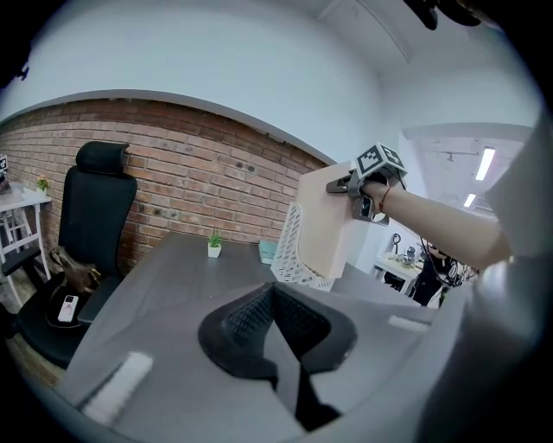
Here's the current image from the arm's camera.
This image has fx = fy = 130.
[request] What's the range from the camera to point (252, 114)?
[a] 924 mm [b] 527 mm
[reply] b
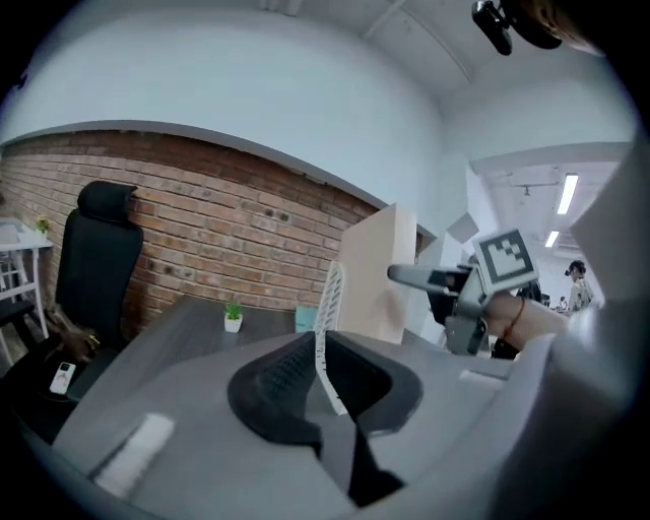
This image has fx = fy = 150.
[request] What's the range from the camera to point (206, 139)?
[a] 129 mm [b] 445 mm [c] 239 mm
[reply] b
